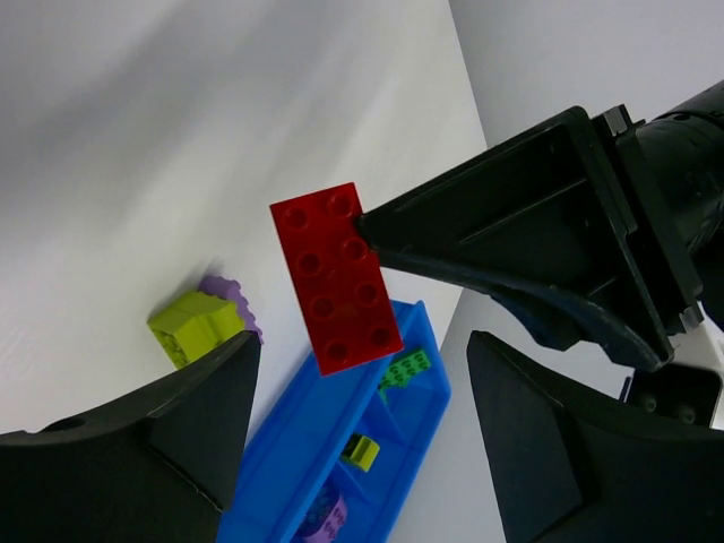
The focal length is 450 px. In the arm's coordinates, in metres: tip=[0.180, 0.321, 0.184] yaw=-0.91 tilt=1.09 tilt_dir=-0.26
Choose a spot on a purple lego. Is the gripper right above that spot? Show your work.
Purple lego: at (227, 289)
Where the gripper would land: (341, 336)
Offset right in the picture ≈ 0.087 m (measured parallel to the ground, though from here the point appears left of the landing spot)
Offset up in the picture ≈ -0.035 m (measured parallel to the ground, though from here the point appears above the landing spot)
Picture right, in the arm's axes = (cos(yaw), sin(yaw)) = (cos(-0.91), sin(-0.91)) = (0.614, -0.790)
Picture up, in the arm's axes = (-sin(yaw), cos(yaw)) = (0.790, 0.614)
Move = offset right · picture right + offset up · picture up = 0.087 · (0.614, -0.790) + (-0.035) · (0.790, 0.614) = (0.026, -0.090) m
Target = tip + move = (0.180, 0.321) + (0.026, -0.090) = (0.206, 0.231) m
Distance to move = √(0.026² + (-0.090)²) = 0.094 m
Lined up (within 0.02 m)? 0.094 ≥ 0.02, so no
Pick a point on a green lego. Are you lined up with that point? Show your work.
Green lego: at (199, 321)
Where the gripper would land: (341, 336)
Offset right in the picture ≈ 0.058 m (measured parallel to the ground, though from here the point appears left of the landing spot)
Offset up in the picture ≈ -0.049 m (measured parallel to the ground, though from here the point appears above the landing spot)
Picture right, in the arm's axes = (cos(yaw), sin(yaw)) = (cos(-0.91), sin(-0.91)) = (0.614, -0.790)
Picture up, in the arm's axes = (-sin(yaw), cos(yaw)) = (0.790, 0.614)
Move = offset right · picture right + offset up · picture up = 0.058 · (0.614, -0.790) + (-0.049) · (0.790, 0.614) = (-0.003, -0.076) m
Target = tip + move = (0.180, 0.321) + (-0.003, -0.076) = (0.177, 0.245) m
Distance to move = √((-0.003)² + (-0.076)²) = 0.076 m
Lined up (within 0.02 m)? 0.076 ≥ 0.02, so no
